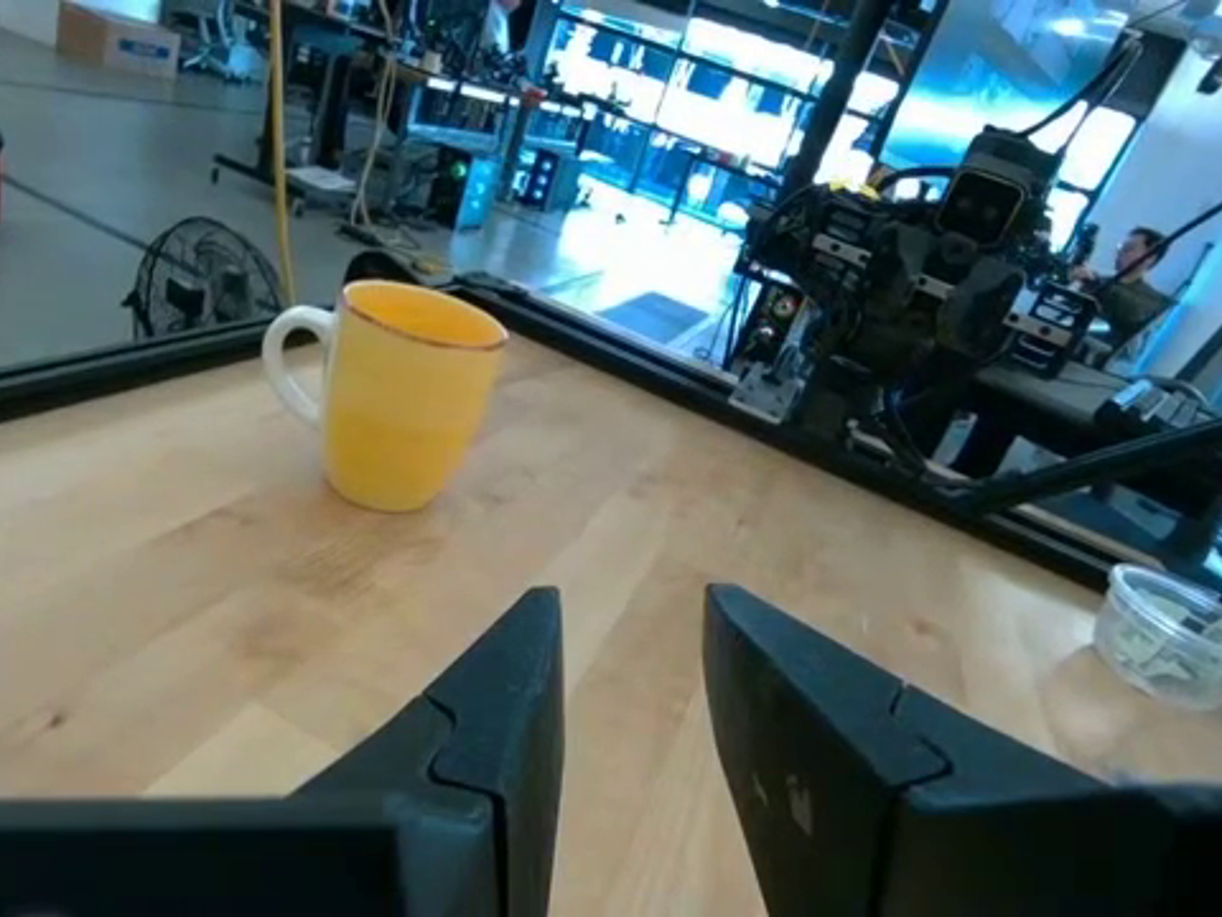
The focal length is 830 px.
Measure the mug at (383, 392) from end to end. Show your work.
True span ≈ 12.0 cm
Endpoints: (262, 348), (477, 427)
Span in the image = √((477 − 262)² + (427 − 348)²) = 229 px
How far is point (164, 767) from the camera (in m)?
0.260
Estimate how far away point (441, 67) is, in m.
4.241
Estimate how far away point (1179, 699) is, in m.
0.527
